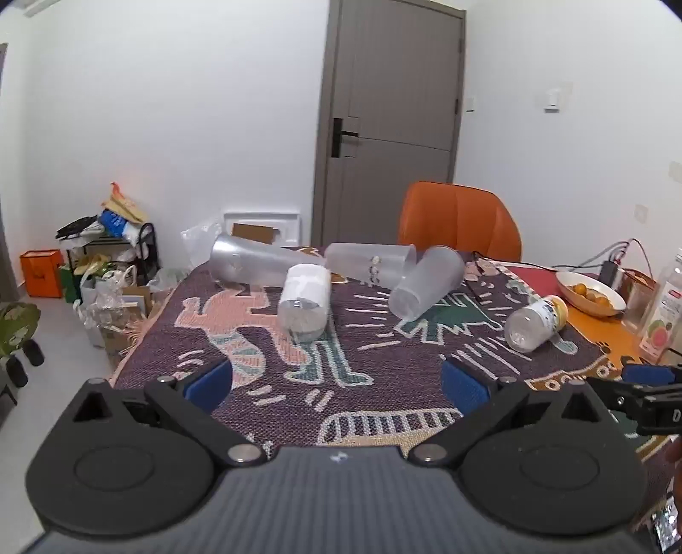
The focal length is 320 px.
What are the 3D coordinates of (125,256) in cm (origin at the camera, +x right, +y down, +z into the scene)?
(-122.3, -16.7, 152.1)

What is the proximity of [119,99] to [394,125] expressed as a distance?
166.4 cm

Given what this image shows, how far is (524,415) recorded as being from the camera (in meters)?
0.08

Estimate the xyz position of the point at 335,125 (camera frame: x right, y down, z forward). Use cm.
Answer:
(-2.1, -88.9, 160.8)

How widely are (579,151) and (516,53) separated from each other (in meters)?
0.66

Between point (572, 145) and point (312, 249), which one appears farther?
point (572, 145)

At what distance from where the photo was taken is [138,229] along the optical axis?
4.931ft

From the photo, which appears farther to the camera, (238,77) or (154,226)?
(154,226)

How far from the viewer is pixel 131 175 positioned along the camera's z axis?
152.6 cm

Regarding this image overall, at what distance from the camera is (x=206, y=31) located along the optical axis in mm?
1246

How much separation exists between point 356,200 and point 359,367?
1568mm

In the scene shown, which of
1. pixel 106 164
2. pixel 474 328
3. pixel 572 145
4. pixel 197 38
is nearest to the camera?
pixel 474 328

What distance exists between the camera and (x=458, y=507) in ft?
0.14

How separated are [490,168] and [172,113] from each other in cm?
176.8

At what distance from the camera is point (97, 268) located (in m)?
1.41

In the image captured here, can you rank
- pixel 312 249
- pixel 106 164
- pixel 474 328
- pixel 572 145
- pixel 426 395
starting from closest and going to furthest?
pixel 426 395
pixel 474 328
pixel 312 249
pixel 572 145
pixel 106 164

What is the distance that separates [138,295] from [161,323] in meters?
1.04

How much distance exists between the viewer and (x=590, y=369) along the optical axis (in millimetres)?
344

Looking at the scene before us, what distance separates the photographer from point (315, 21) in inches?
52.31

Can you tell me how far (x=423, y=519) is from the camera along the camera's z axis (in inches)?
1.68

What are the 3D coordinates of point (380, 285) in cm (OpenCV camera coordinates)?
(6.8, 0.0, 52.5)

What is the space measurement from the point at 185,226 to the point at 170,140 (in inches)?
20.72
